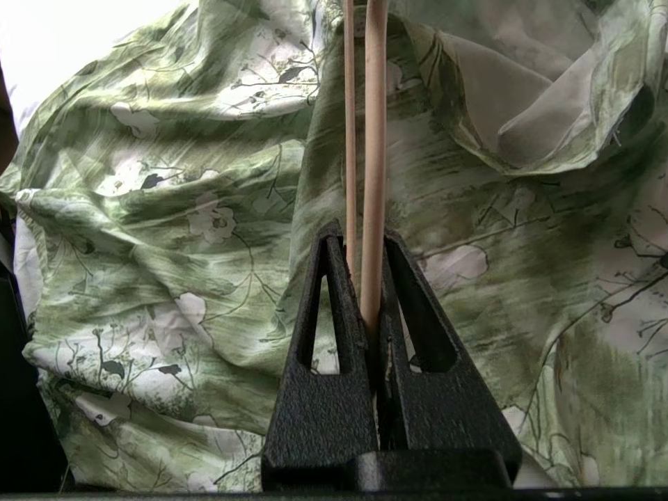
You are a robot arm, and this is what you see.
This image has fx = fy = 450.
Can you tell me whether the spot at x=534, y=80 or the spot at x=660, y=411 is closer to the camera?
The spot at x=660, y=411
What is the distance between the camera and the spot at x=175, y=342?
13.4 in
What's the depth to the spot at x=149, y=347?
13.7 in
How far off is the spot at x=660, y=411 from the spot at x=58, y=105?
20.9 in
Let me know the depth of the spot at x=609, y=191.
10.4 in
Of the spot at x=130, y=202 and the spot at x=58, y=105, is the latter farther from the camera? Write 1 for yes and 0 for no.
1
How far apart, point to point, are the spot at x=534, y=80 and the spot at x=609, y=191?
3.2 in
